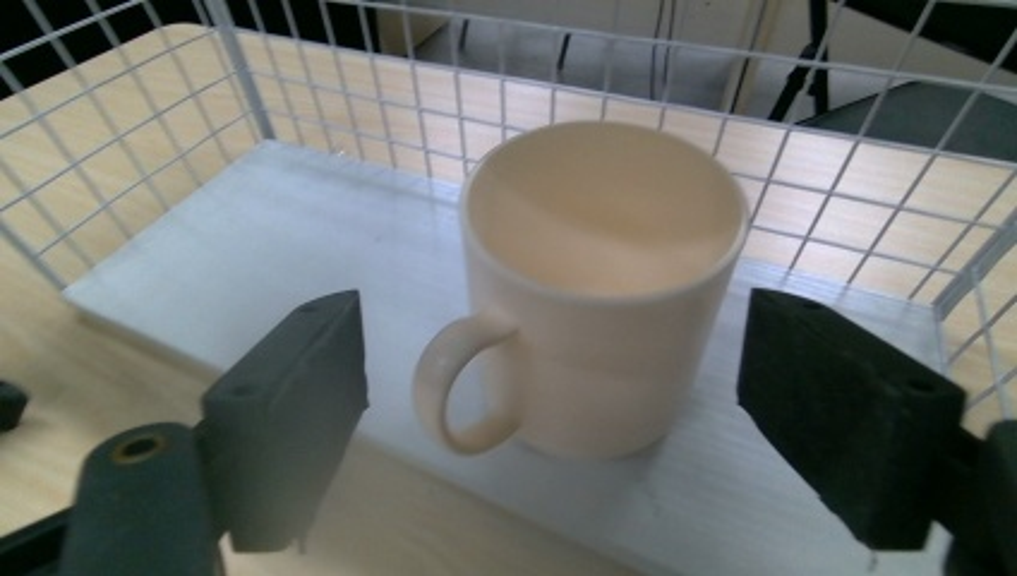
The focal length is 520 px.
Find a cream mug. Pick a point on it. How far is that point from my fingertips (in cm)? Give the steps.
Where the fingertips would meet: at (548, 317), depth ≈ 11.2 cm
Cream mug: at (605, 214), depth ≈ 18.4 cm
Forward = object depth − fingertip depth = 18.4 − 11.2 = 7.2 cm
Right of the fingertips ≈ 2.6 cm
Down from the fingertips ≈ -3.2 cm
Total distance = √(forward² + right² + down²) = √(7.2² + 2.6² + (-3.2)²) = 8.3 cm
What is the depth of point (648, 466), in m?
0.19
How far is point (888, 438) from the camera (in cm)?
6.8
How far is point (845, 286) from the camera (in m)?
0.24
